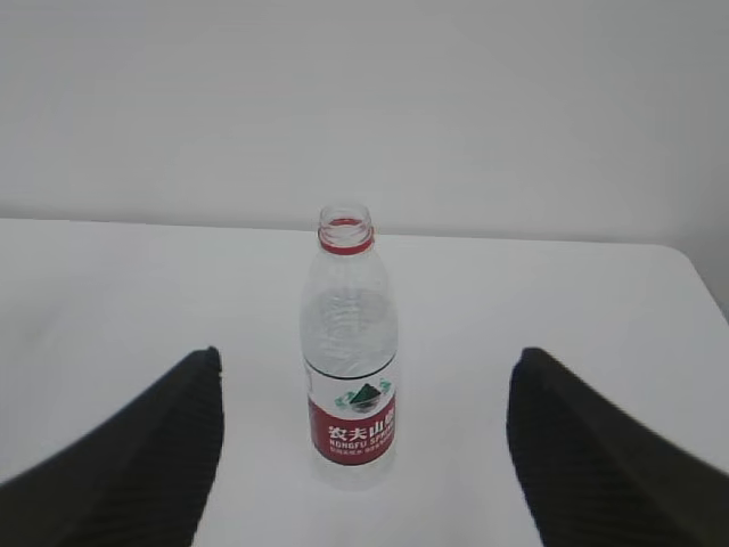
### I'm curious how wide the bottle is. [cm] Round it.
6 centimetres

